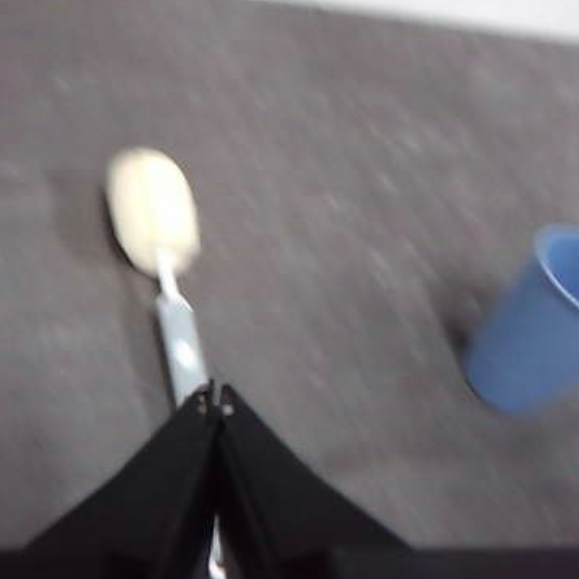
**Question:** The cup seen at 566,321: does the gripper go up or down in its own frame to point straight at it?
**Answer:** Go down.

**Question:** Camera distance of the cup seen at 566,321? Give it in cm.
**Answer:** Looks like 40.2 centimetres.

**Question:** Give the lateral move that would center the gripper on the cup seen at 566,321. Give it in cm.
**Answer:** Maybe 19.2 centimetres to the right.

